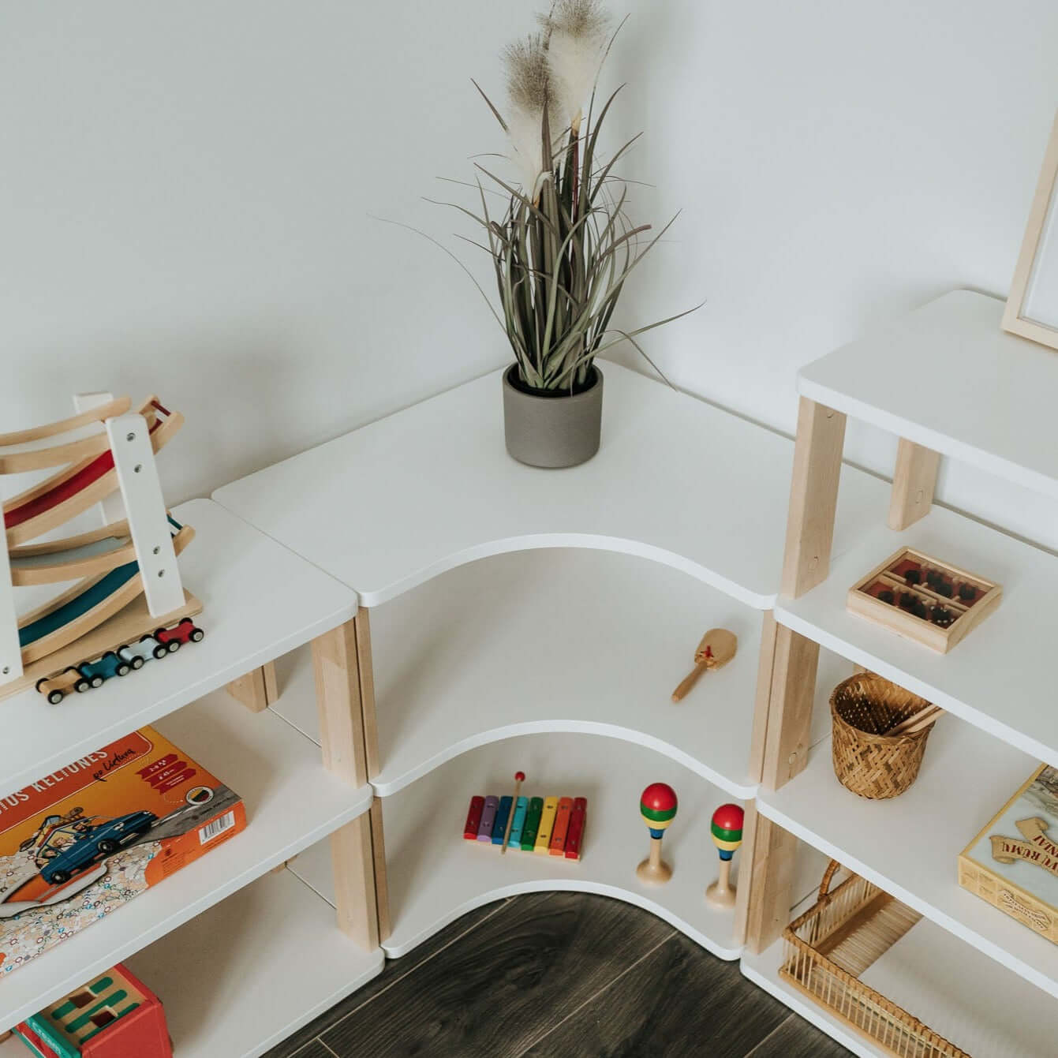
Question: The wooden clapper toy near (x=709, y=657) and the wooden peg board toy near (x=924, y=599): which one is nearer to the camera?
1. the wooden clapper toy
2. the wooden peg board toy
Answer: 2. the wooden peg board toy

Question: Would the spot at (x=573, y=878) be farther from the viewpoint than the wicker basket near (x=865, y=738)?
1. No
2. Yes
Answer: 2. Yes

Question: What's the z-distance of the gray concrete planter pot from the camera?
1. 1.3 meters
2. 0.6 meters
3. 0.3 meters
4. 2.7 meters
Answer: 4. 2.7 meters

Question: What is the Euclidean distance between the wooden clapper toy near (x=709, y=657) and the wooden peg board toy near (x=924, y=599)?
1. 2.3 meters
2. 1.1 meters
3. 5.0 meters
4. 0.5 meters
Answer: 4. 0.5 meters

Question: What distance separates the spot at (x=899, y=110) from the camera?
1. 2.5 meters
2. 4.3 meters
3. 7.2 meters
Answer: 1. 2.5 meters

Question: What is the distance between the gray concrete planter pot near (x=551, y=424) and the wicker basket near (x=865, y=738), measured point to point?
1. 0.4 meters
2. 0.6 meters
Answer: 2. 0.6 meters

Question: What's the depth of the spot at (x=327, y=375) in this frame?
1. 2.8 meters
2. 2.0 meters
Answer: 1. 2.8 meters

